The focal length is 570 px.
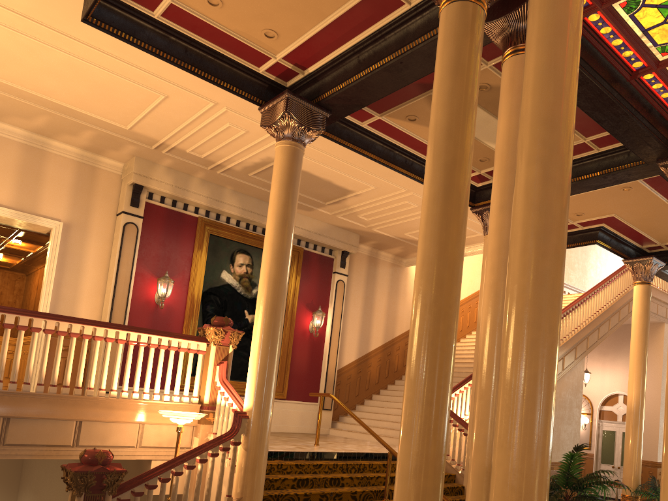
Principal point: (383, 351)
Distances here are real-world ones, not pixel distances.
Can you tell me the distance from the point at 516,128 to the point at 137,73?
5.41 meters

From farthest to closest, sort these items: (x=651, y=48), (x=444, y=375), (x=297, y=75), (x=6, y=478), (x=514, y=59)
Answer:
(x=6, y=478)
(x=297, y=75)
(x=651, y=48)
(x=514, y=59)
(x=444, y=375)

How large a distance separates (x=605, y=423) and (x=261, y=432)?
1545cm

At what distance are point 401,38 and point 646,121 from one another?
3.18 metres

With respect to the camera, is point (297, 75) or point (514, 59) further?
point (297, 75)

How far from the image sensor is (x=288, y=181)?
6899mm

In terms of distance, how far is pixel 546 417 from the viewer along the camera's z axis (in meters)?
3.35

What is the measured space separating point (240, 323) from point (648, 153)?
8.04m

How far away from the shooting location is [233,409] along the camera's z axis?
7.11 meters

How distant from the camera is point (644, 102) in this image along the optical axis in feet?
22.0

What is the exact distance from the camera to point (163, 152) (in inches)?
386

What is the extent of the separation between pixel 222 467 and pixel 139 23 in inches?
194

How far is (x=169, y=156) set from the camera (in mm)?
9979

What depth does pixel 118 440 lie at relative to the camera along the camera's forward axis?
6.86 m

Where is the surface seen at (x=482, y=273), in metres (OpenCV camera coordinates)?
(1.78, -1.36, 9.84)

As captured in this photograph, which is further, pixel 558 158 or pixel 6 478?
pixel 6 478

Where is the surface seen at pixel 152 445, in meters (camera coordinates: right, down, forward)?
(-2.83, 1.19, 7.13)

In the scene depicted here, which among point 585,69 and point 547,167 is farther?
point 585,69

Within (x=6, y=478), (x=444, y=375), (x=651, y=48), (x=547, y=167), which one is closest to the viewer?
(x=547, y=167)

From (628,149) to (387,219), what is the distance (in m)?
5.48

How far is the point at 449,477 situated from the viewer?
31.7 feet

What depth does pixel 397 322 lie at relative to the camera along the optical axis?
15308mm

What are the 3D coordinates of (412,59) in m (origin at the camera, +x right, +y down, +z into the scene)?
(0.31, -3.05, 5.92)
